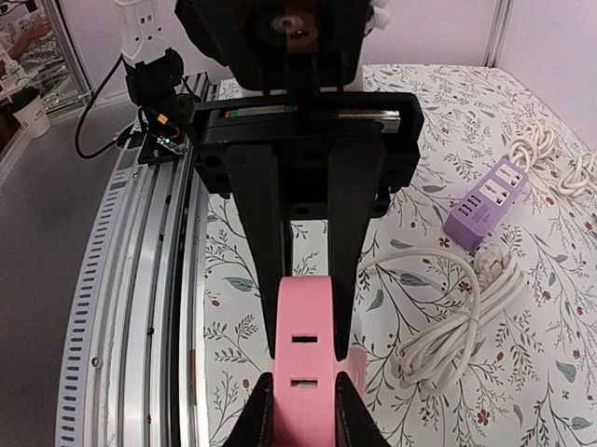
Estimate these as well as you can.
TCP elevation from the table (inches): 7
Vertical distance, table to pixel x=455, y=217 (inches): 1
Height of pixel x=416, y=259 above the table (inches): 0
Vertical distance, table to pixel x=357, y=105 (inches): 8
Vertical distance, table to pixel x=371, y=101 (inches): 9
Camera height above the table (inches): 11
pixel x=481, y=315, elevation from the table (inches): 1
